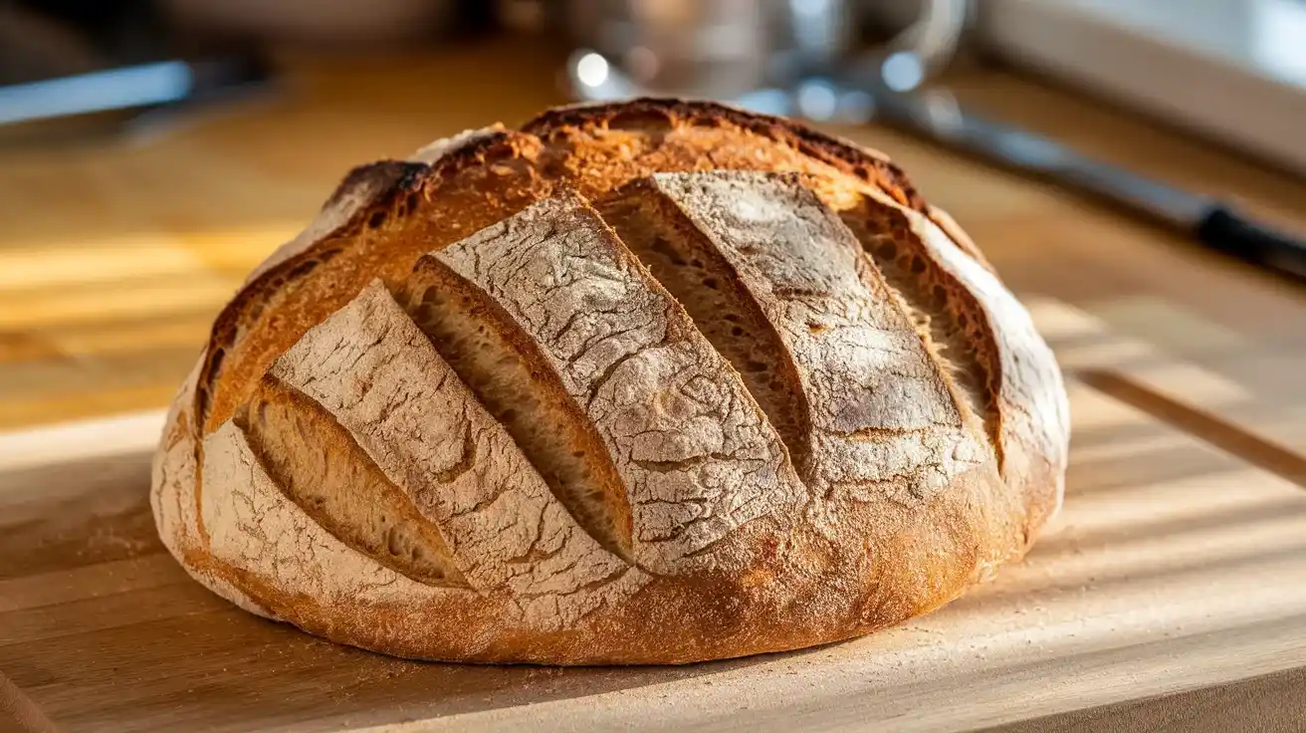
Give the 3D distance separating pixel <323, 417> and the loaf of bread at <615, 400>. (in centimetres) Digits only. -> 7.9
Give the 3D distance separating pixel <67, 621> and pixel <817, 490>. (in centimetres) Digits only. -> 20.7
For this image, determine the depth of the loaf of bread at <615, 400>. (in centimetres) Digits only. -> 66.0
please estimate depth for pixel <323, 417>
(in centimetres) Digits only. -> 67.4
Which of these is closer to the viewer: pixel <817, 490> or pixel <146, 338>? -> pixel <817, 490>
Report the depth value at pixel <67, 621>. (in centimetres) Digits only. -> 68.9
